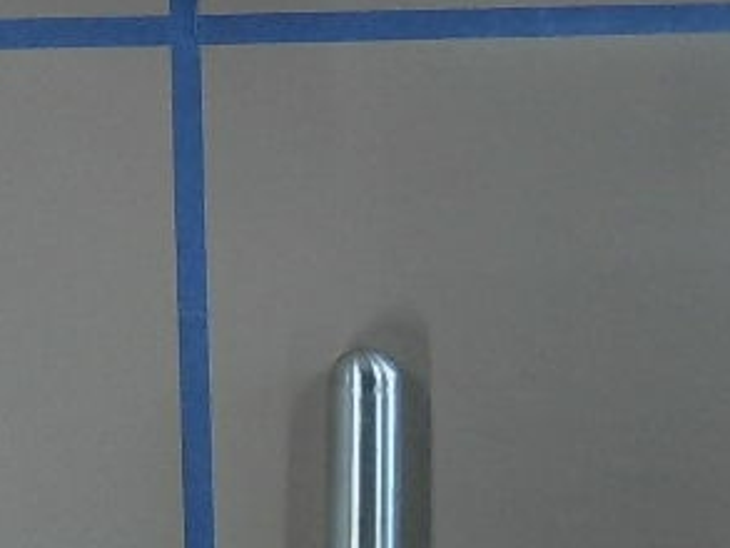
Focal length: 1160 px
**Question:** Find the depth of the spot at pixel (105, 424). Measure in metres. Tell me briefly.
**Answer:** 0.375m.

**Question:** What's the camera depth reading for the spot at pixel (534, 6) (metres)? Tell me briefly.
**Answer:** Around 0.391m.

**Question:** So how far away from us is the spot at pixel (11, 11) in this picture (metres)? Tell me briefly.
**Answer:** I'd say 0.373m.

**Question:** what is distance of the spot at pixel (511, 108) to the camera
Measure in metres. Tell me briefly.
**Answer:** Roughly 0.390m.

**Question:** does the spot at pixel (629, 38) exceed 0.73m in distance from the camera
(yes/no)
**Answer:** no

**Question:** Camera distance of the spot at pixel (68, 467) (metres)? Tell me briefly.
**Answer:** The depth is 0.374m.

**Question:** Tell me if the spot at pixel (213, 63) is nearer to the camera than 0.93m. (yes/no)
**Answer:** yes

